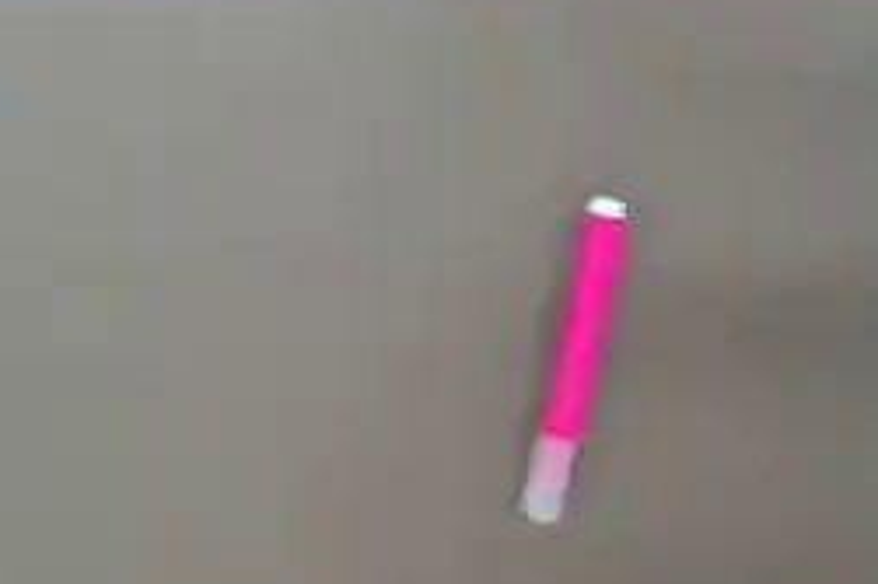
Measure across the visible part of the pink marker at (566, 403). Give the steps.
True size ≈ 13.4 cm
Edge pixels: (541, 523), (610, 198)
Apparent size = √((610 − 541)² + (523 − 198)²) = 332 px
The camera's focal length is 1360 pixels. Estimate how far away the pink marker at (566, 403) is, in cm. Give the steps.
Depth = focal length × true size / apparent size = 1360 × 13.4 / 332 = 54.9 cm
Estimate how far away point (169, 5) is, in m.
0.53
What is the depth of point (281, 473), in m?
0.56
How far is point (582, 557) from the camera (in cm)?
55.5
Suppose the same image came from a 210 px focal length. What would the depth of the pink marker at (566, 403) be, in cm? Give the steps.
Depth = focal length × true size / apparent size = 210 × 13.4 / 332 = 8.5 cm
